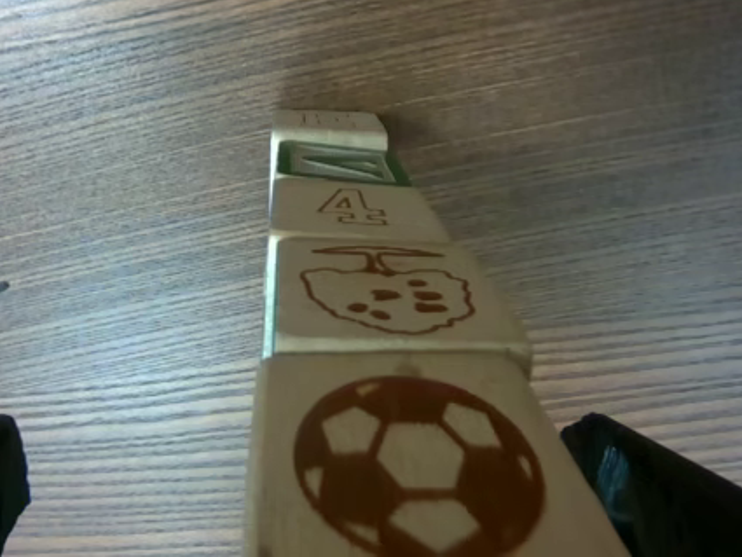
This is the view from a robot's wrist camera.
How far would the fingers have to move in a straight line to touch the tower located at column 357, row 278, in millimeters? 35
